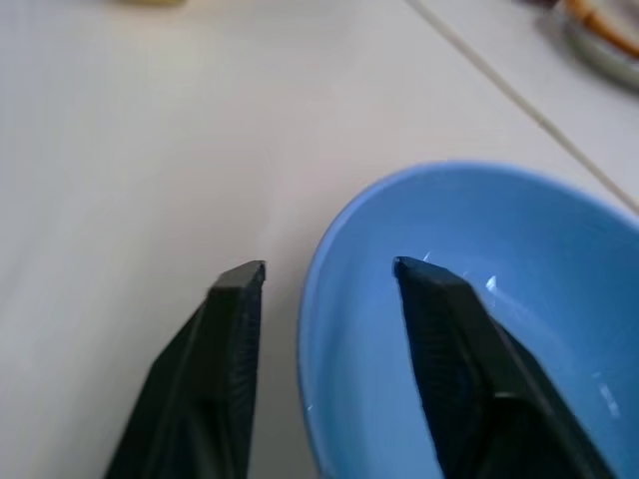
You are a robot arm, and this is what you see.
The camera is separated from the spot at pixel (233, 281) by 79 mm.
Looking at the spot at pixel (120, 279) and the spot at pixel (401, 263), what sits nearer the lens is the spot at pixel (401, 263).
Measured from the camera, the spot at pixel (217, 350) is 64 mm away.
